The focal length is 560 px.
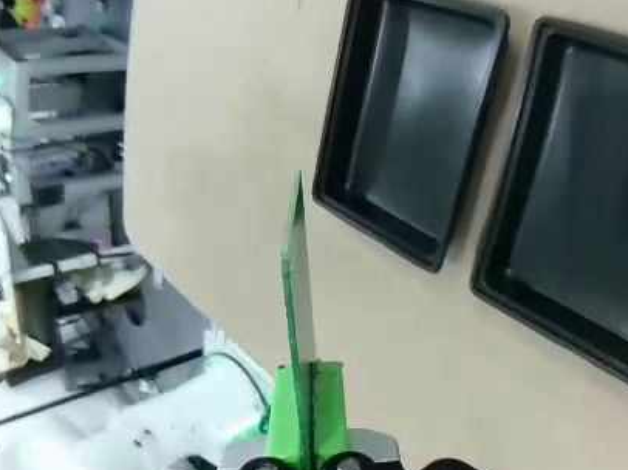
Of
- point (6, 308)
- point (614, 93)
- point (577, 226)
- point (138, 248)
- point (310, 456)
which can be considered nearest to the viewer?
point (310, 456)

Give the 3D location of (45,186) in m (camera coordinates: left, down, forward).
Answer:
(1.157, -0.216, 2.227)

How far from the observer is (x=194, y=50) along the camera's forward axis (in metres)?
0.629

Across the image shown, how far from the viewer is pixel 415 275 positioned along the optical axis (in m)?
0.446

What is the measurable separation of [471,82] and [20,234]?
275.2 centimetres

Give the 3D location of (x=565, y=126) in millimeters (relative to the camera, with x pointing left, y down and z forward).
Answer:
(-158, -70, 326)

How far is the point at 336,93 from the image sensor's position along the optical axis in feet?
1.422

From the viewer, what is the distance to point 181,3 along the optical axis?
63.7 centimetres

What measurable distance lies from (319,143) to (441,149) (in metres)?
0.136

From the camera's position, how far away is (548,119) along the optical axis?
332 millimetres

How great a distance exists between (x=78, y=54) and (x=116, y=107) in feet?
1.139

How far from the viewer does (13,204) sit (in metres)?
2.355

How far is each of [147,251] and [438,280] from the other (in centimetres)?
52.9

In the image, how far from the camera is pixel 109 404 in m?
3.479

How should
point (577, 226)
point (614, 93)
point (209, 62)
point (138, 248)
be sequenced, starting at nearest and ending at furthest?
1. point (614, 93)
2. point (577, 226)
3. point (209, 62)
4. point (138, 248)

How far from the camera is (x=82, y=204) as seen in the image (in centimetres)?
289.2

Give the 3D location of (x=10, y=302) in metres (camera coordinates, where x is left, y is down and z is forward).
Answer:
(1.309, 0.277, 2.159)

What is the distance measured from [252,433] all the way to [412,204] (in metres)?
0.621

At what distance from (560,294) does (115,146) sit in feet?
8.114

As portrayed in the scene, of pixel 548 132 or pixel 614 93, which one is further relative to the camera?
pixel 548 132

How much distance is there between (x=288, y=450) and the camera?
0.114 meters

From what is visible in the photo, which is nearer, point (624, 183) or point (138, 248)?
point (624, 183)

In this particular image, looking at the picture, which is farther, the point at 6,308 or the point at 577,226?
the point at 6,308
